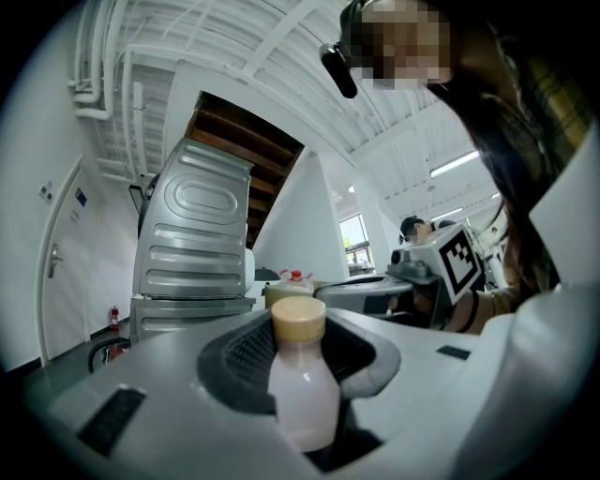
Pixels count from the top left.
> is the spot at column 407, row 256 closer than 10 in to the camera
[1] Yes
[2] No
[1] Yes
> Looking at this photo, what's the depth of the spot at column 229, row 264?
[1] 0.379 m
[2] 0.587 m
[2] 0.587 m
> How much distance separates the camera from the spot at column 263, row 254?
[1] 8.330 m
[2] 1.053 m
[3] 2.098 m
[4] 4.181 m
[3] 2.098 m
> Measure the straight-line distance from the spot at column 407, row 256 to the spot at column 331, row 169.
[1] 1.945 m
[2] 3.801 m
[1] 1.945 m
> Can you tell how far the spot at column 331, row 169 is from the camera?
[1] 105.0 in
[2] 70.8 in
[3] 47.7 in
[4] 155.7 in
[2] 70.8 in
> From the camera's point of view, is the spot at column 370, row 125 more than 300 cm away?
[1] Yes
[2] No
[2] No
